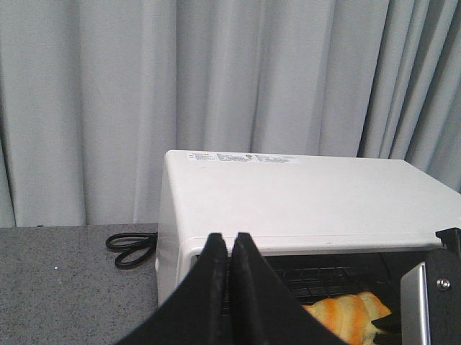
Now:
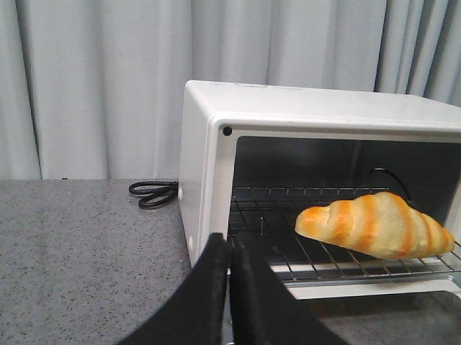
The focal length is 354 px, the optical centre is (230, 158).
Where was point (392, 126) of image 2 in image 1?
[374, 244]
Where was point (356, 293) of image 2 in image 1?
out of view
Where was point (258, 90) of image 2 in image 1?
[240, 169]
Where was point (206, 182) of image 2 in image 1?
hidden
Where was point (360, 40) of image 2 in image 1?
[350, 85]
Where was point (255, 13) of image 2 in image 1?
[243, 59]
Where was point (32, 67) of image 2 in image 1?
[4, 118]
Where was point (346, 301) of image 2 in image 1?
out of view
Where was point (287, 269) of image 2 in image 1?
out of view
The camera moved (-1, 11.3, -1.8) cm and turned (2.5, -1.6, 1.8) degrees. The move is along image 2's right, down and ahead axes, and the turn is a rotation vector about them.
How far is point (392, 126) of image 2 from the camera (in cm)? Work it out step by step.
In image 1: (374, 244)
Lens distortion: small
With the camera's turn undone = (374, 244) rotated by (-2.5, 1.6, -1.8) degrees = (390, 257)
Parallax in y = 257 - 126 = 131 px
Pixels from centre = 257 - 158 = 99 px
Depth = (focal length * move down - pixels from centre * move ahead) / parallax = (354 * 11.3 - 99 * (-1.8)) / 131 = (4000.2 - (-178.2)) / 131 = 4178.4 / 131 = 31.9 cm
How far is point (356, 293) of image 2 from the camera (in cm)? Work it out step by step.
In image 1: out of view, so can't triangulate
Estimated depth: about 34.5 cm
